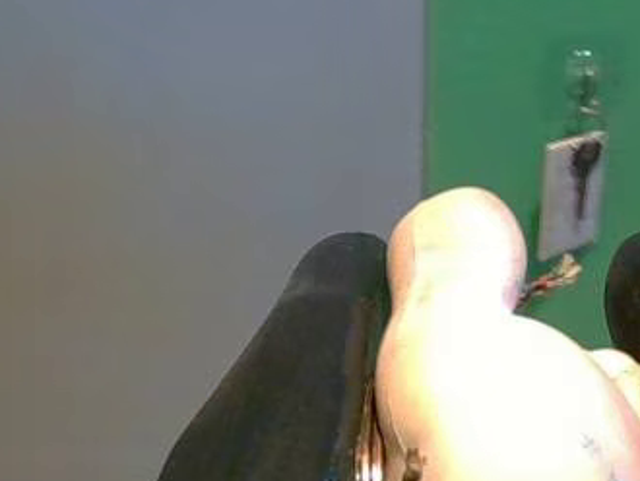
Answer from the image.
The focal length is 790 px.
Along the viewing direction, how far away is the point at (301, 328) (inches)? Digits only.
3.0

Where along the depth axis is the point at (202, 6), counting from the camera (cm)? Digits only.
42.1

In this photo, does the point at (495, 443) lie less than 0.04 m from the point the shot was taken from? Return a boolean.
false

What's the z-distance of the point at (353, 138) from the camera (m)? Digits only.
0.466

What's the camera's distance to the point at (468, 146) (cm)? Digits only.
47.1

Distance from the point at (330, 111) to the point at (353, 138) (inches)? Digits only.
0.9

